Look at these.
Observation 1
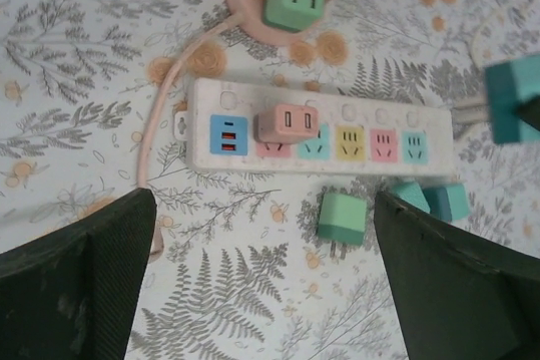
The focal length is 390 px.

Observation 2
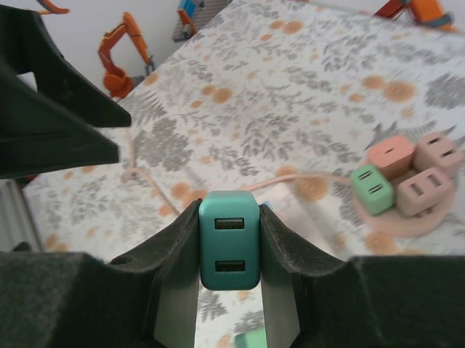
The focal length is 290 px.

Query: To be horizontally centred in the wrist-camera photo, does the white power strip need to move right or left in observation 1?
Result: Left
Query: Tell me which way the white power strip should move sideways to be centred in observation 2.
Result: Right
